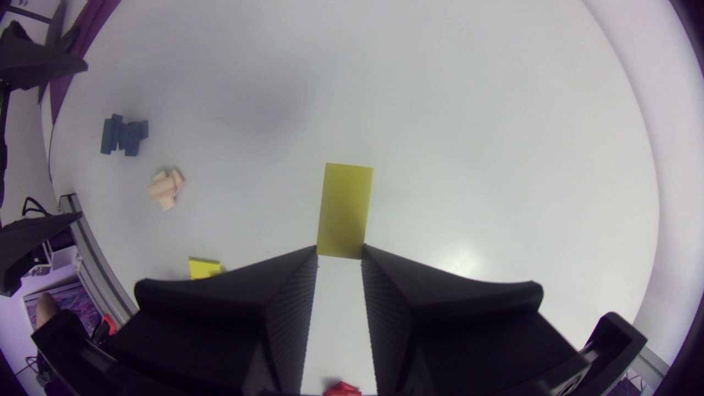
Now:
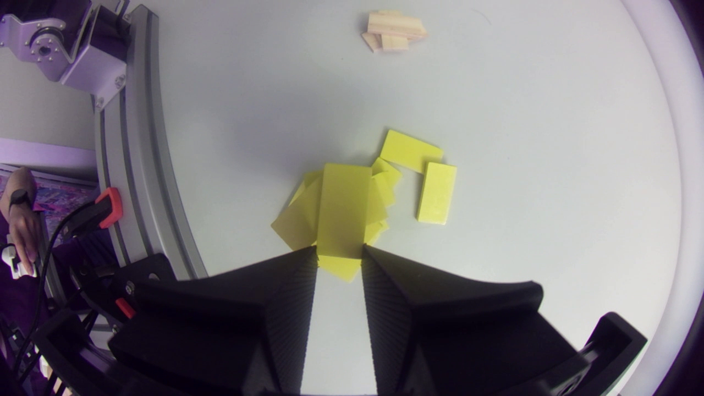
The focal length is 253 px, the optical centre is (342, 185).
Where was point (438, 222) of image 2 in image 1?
hidden
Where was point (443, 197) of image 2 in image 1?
hidden
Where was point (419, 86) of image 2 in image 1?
[194, 222]
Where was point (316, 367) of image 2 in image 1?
hidden
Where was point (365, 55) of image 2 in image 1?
[163, 211]
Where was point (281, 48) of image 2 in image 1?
[132, 217]
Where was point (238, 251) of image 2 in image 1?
hidden
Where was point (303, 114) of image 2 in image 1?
[156, 257]
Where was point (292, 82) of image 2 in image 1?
[144, 240]
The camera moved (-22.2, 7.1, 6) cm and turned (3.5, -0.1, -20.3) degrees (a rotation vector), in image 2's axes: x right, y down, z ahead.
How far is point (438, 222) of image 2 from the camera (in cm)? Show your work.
Same point in image 1: hidden, so can't triangulate
Depth by eye ≈ 16.6 cm
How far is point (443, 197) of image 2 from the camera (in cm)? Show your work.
Same point in image 1: hidden, so can't triangulate
Depth by eye ≈ 16.4 cm
